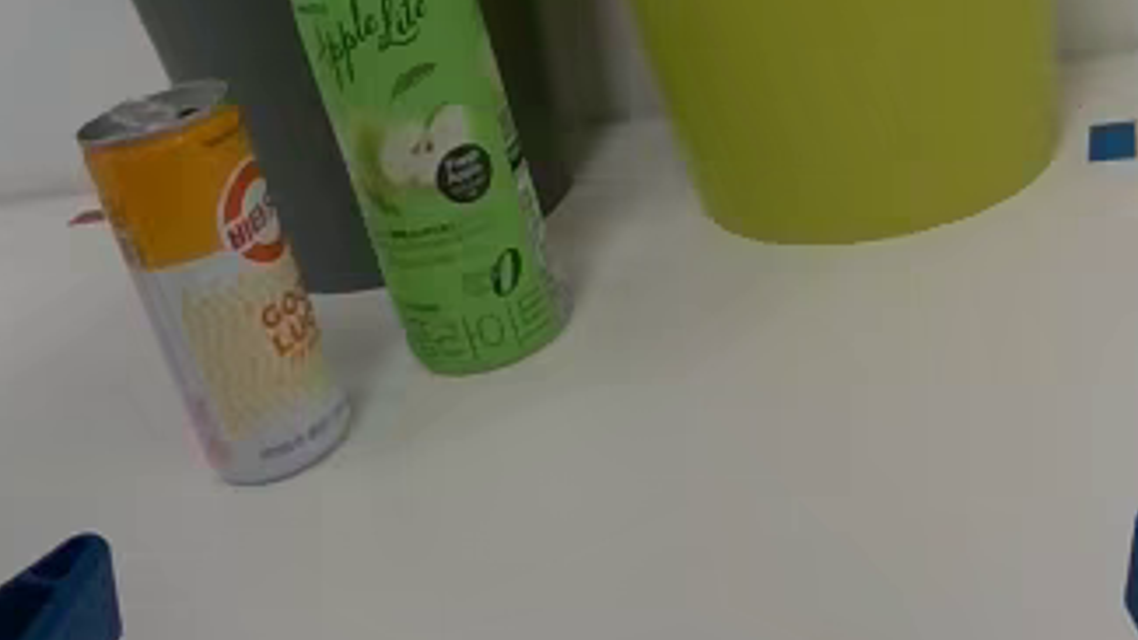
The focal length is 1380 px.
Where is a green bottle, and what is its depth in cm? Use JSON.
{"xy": [393, 33], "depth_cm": 46.5}
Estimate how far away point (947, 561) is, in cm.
35.7
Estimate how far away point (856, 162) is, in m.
0.523
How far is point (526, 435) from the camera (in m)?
0.465
